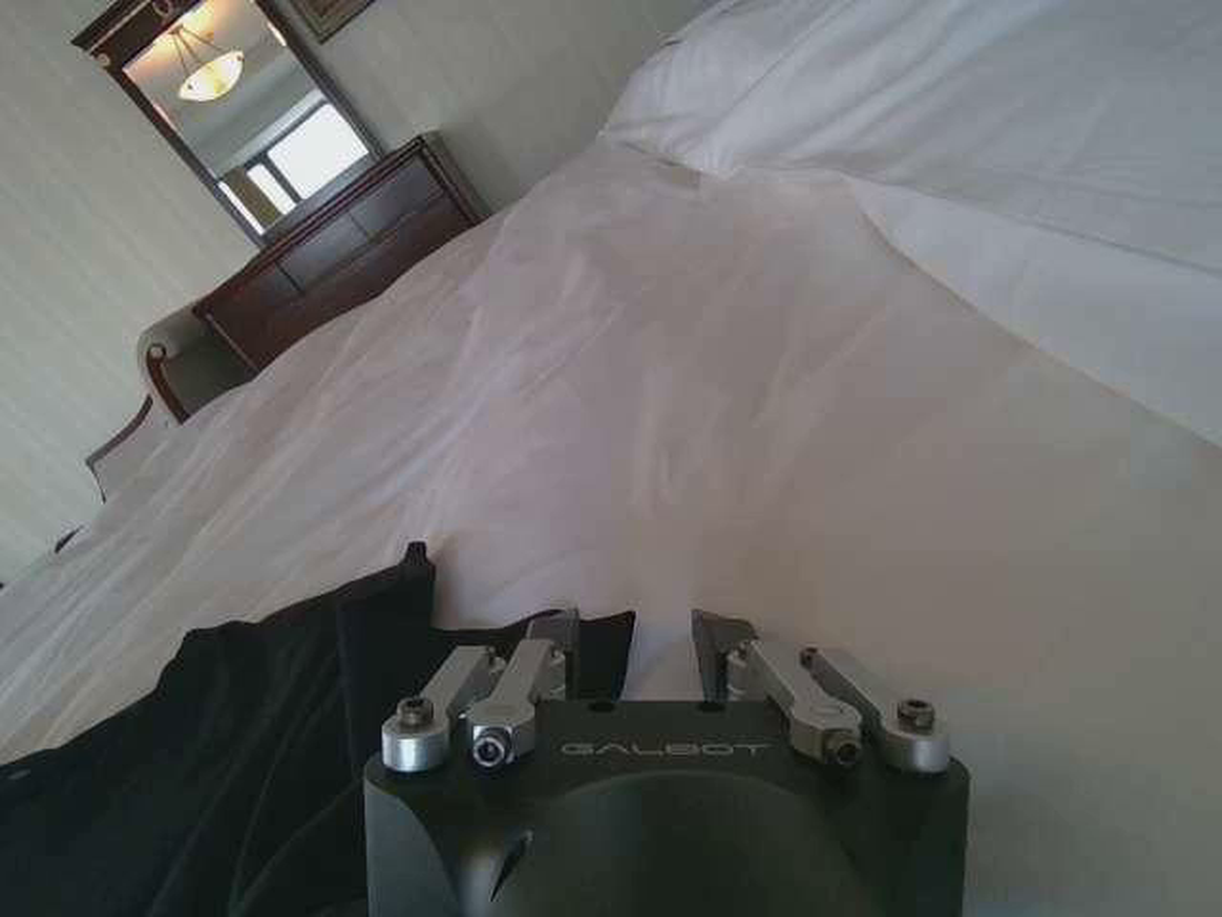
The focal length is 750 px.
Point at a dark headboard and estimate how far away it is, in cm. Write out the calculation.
Pixel: (413, 201)
Endpoints: (224, 338), (457, 171)
Size in pixels = √((457 − 224)² + (338 − 171)²) = 287 px
Real size ≈ 111.6 cm
Depth = focal length × real size / size in pixels = 750 × 111.6 / 287 = 291.6 cm
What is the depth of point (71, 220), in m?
3.059
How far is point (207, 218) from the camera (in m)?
3.106
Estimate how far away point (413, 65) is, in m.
2.952
